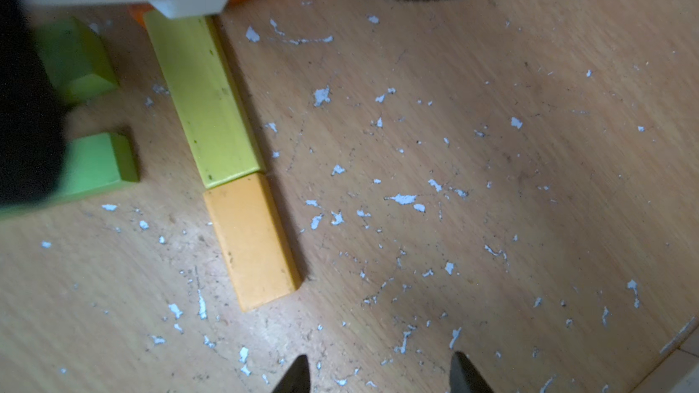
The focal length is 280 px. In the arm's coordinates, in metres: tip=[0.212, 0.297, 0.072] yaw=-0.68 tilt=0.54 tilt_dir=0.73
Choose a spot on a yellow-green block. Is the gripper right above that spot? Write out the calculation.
Yellow-green block: pixel (185, 39)
Going straight down, the gripper lands at: (361, 313)
Offset right in the image ≈ -0.093 m
Offset up in the image ≈ 0.134 m
Image right, in the arm's axes = (cos(yaw), sin(yaw)) = (cos(-0.68), sin(-0.68)) = (0.778, -0.629)
Image up, in the arm's axes = (-sin(yaw), cos(yaw)) = (0.629, 0.778)
Move = offset right · image right + offset up · image up = -0.093 · (0.778, -0.629) + 0.134 · (0.629, 0.778) = (0.012, 0.163) m
New position = tip + move = (0.212, 0.297) + (0.012, 0.163) = (0.224, 0.460) m
Length of the move = √(0.012² + 0.163²) = 0.163 m
Lined up (within 0.02 m)? 0.163 ≥ 0.02, so no
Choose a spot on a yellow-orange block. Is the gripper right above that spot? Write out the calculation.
Yellow-orange block: pixel (263, 274)
Going straight down, the gripper lands at: (361, 313)
Offset right in the image ≈ -0.049 m
Offset up in the image ≈ 0.023 m
Image right, in the arm's axes = (cos(yaw), sin(yaw)) = (cos(-0.68), sin(-0.68)) = (0.778, -0.629)
Image up, in the arm's axes = (-sin(yaw), cos(yaw)) = (0.629, 0.778)
Move = offset right · image right + offset up · image up = -0.049 · (0.778, -0.629) + 0.023 · (0.629, 0.778) = (-0.024, 0.049) m
New position = tip + move = (0.212, 0.297) + (-0.024, 0.049) = (0.188, 0.346) m
Length of the move = √((-0.024)² + 0.049²) = 0.055 m
Lined up (within 0.02 m)? 0.055 ≥ 0.02, so no
